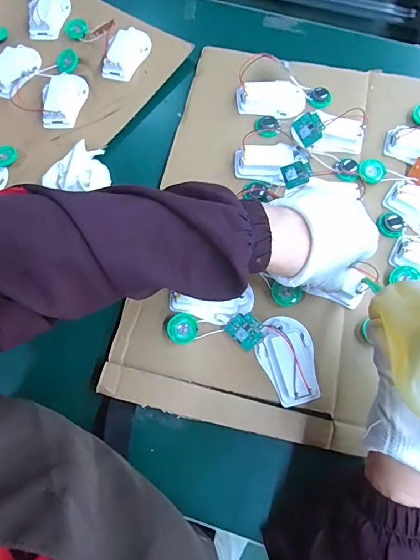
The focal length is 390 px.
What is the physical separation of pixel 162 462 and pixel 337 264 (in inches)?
8.95

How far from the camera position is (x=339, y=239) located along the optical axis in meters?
0.296

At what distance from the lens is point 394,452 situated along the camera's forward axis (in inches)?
9.75

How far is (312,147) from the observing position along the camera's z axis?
0.433 metres

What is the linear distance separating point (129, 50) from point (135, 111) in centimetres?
8.6

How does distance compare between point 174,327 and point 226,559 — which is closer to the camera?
point 174,327

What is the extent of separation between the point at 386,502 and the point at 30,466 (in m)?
0.227

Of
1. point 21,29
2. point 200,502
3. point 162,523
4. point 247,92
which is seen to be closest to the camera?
point 162,523

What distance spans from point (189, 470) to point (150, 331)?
0.422 feet

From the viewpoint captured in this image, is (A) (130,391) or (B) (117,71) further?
(B) (117,71)

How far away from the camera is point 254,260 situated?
0.274 metres

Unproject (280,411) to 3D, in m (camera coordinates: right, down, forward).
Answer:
(0.063, 0.118, 0.346)

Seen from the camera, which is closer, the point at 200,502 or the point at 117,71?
the point at 200,502

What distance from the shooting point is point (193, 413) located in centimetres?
34.2

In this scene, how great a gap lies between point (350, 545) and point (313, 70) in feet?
1.599

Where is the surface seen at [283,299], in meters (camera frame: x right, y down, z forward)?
(0.072, 0.019, 0.378)

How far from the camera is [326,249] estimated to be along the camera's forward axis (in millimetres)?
290

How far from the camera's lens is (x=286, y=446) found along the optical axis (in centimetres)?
34.3

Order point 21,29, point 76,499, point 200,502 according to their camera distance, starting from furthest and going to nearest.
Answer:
point 21,29 > point 200,502 > point 76,499

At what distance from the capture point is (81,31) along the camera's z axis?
1.627 ft

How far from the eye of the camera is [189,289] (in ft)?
0.896

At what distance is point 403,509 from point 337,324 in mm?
163

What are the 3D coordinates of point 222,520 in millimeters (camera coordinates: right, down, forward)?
(11, 203, 325)
